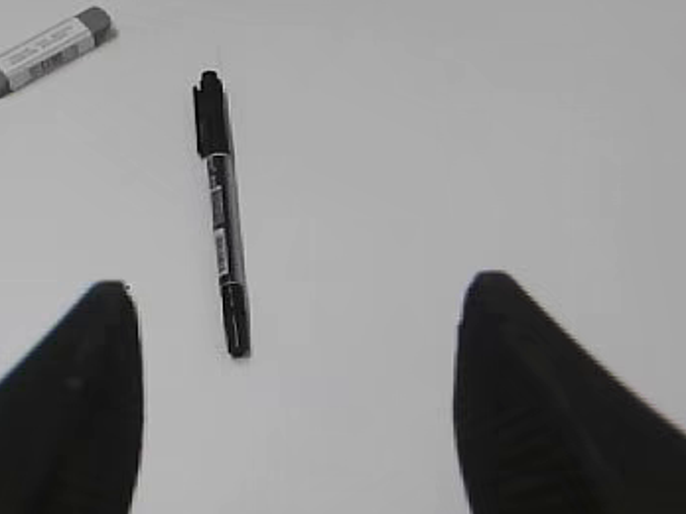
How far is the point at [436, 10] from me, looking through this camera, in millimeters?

473

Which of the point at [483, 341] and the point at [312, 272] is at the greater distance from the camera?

point at [312, 272]

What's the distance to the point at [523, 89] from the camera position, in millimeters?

447

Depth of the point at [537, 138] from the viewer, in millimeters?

432

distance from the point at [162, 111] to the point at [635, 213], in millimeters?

211

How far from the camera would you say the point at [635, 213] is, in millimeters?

413

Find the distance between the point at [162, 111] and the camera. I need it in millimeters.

430

